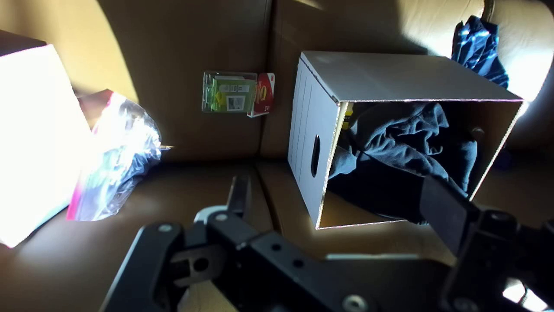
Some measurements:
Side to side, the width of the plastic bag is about 125 millimetres.
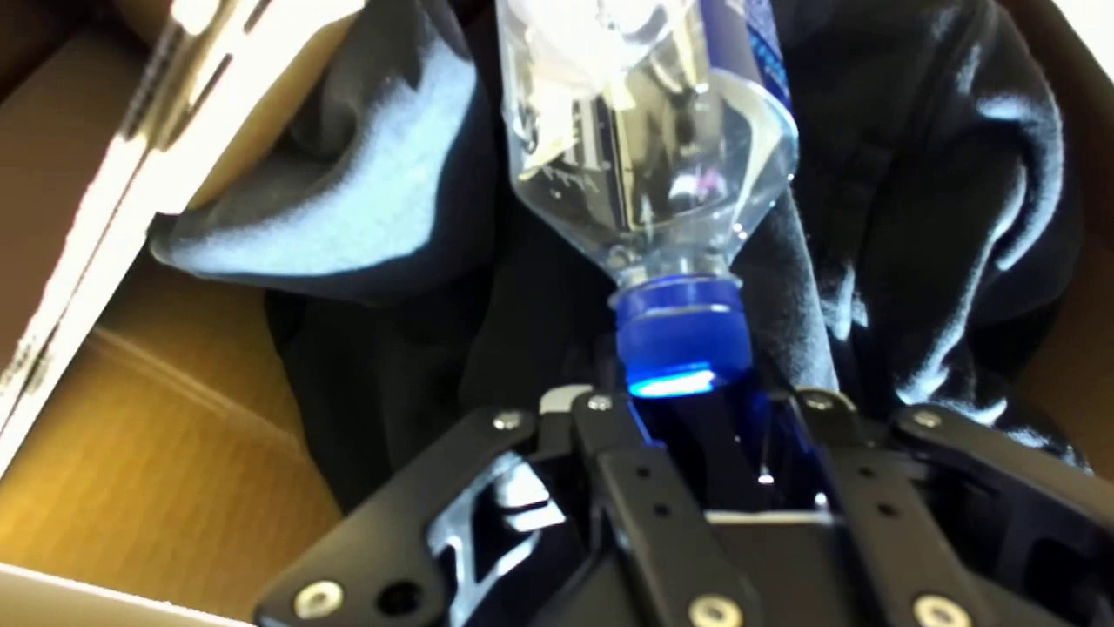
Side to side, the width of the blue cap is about 29 millimetres.
